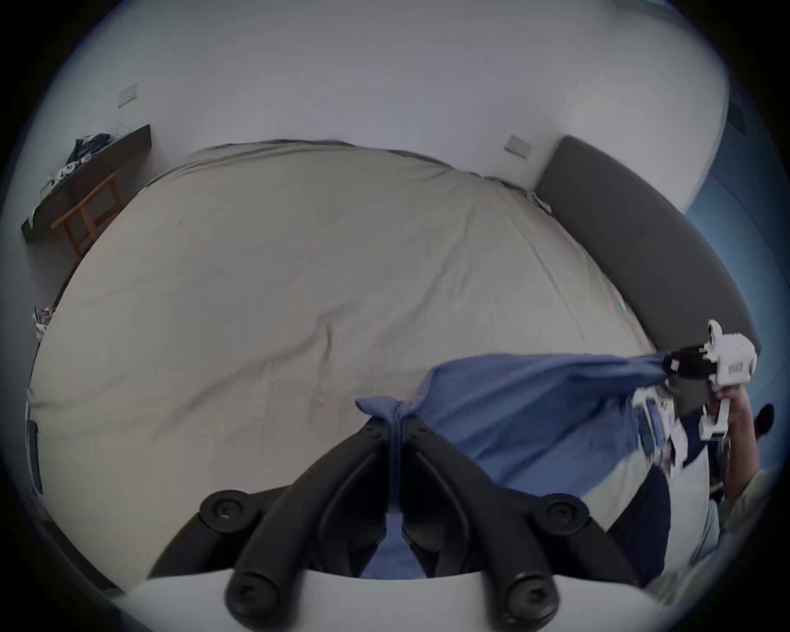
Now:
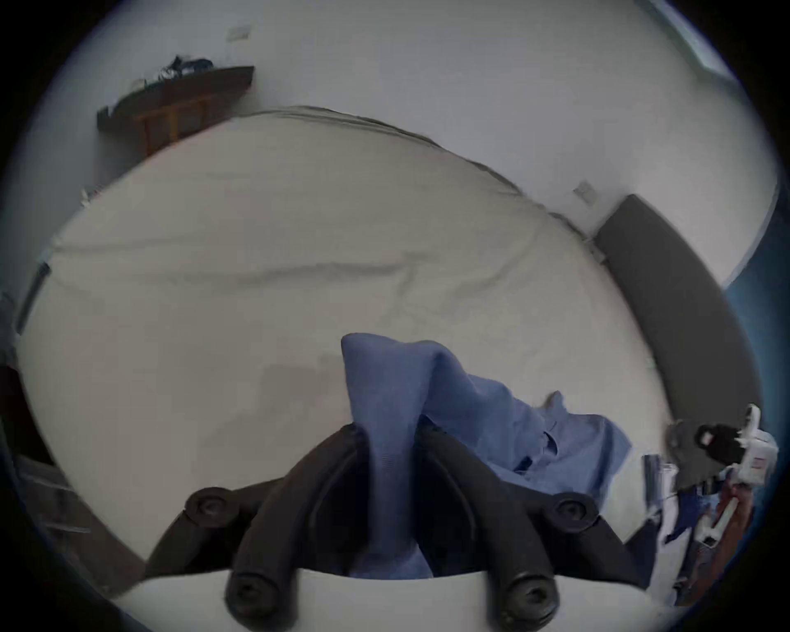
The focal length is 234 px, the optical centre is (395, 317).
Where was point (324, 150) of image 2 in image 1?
[227, 206]
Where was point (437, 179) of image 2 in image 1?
[349, 193]
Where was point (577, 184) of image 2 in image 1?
[507, 141]
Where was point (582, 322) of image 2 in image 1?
[537, 303]
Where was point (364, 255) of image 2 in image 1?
[278, 337]
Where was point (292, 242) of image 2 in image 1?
[212, 348]
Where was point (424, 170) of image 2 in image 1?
[334, 186]
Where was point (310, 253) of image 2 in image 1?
[229, 355]
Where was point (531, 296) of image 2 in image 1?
[470, 302]
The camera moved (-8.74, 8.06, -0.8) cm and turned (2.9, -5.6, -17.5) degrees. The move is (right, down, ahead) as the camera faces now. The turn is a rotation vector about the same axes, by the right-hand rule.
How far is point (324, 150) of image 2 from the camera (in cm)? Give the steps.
Match in image 1: (227, 206)
Lens distortion: too large to triangulate
Depth ≈ 49.9 cm
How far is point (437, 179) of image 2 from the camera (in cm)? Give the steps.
Match in image 1: (349, 193)
Lens distortion: too large to triangulate
Depth ≈ 59.1 cm
